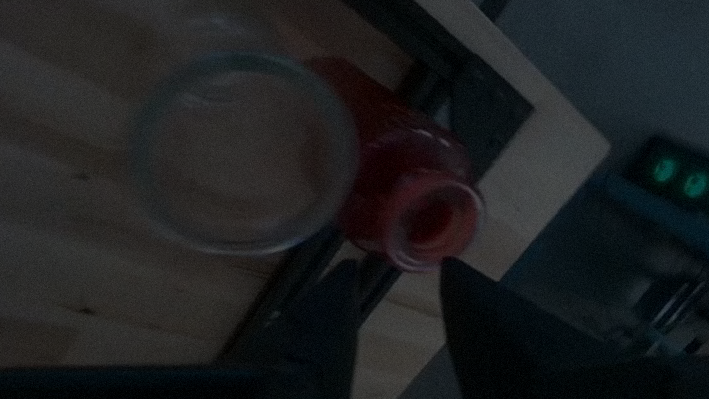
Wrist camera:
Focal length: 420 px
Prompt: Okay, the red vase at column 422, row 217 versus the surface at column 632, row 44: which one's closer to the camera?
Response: Between the surface at column 632, row 44 and the red vase at column 422, row 217, the nearer to the camera turns out to be the red vase at column 422, row 217.

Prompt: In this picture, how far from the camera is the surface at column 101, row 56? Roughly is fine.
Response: Relative to the camera, the surface at column 101, row 56 sits at a depth of 19 cm.

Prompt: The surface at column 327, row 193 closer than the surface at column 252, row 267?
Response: yes

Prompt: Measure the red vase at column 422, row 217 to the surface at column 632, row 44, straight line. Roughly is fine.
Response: Going straight from the red vase at column 422, row 217 to the surface at column 632, row 44 covers 159 cm.

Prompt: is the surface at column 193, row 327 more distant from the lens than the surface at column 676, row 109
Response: no

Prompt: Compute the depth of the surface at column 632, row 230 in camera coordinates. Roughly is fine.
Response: The camera is separated from the surface at column 632, row 230 by 152 cm.

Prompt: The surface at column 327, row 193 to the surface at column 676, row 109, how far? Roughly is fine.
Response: The surface at column 327, row 193 and the surface at column 676, row 109 are 193 cm apart.

